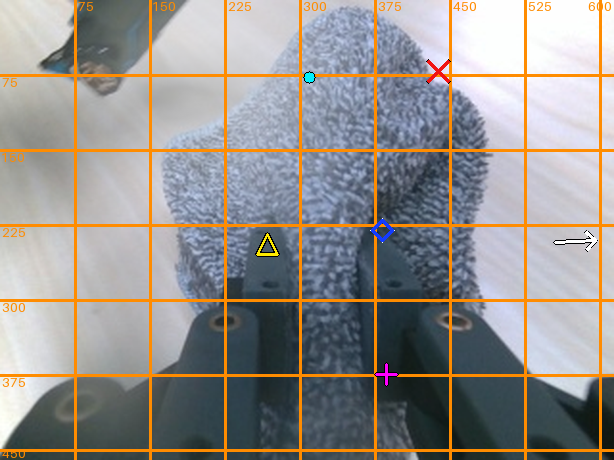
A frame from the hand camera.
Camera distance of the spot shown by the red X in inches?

~8.6 inches

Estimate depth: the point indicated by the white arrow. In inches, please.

~6.5 inches

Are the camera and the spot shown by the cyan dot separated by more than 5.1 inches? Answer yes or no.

no

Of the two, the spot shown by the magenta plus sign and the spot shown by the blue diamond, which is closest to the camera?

the spot shown by the magenta plus sign

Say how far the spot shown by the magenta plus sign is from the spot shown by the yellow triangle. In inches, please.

~1.3 inches

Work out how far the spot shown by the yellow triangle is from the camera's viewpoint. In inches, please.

~3.4 inches

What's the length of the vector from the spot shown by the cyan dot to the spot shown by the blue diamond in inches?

~1.6 inches

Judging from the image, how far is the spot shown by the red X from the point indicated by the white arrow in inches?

~4.3 inches

